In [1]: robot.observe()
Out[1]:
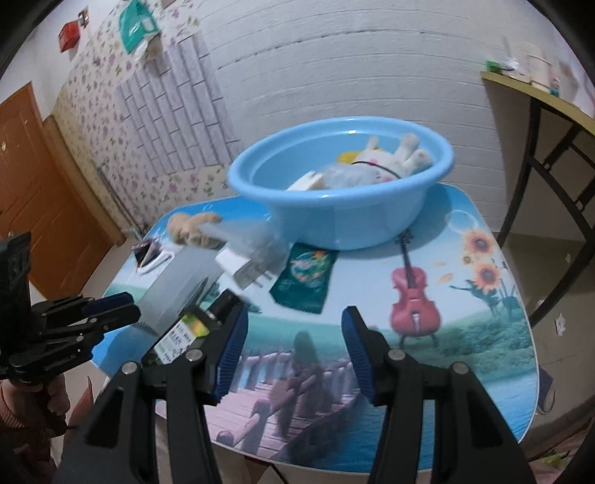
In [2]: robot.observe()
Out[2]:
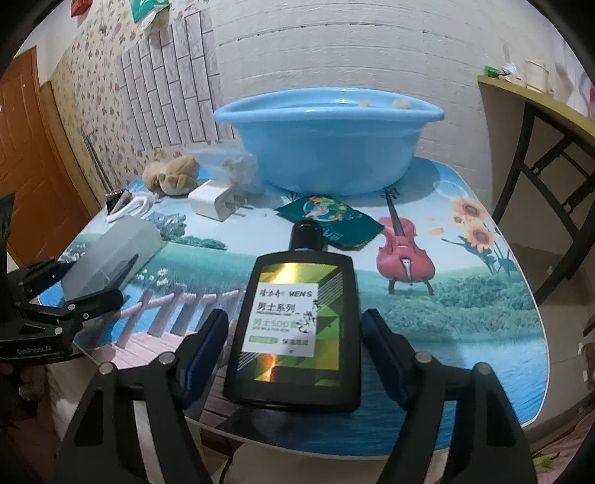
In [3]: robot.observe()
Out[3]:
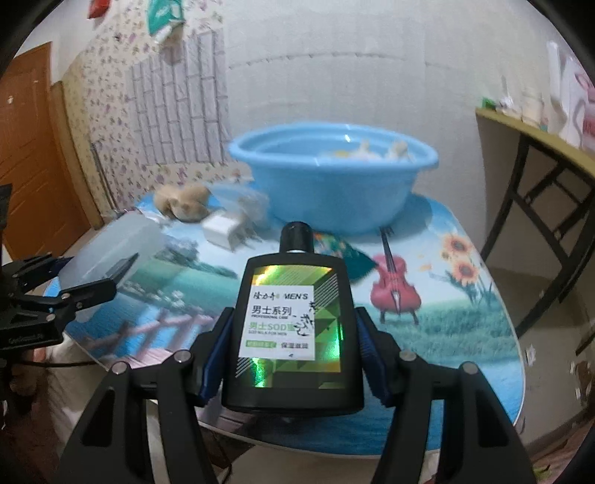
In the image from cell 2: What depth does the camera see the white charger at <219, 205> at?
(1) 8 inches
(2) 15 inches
(1)

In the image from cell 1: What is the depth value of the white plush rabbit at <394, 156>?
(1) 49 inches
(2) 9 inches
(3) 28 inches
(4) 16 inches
(2)

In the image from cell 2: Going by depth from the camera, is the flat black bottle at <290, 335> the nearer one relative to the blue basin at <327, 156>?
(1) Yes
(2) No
(1)

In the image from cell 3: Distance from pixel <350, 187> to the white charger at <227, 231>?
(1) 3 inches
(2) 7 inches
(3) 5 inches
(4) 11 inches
(3)

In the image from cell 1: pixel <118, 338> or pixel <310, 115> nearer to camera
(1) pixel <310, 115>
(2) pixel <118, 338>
(2)

